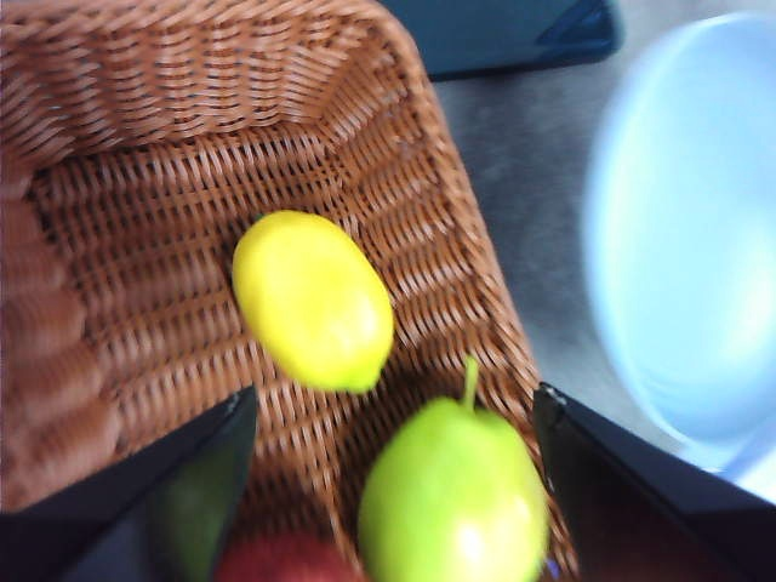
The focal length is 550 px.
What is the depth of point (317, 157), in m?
0.27
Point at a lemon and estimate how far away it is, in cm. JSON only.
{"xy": [312, 302], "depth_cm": 20.5}
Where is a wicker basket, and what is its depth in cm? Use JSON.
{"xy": [144, 158], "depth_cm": 23.7}
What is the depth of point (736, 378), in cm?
32.7
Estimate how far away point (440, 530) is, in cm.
20.1
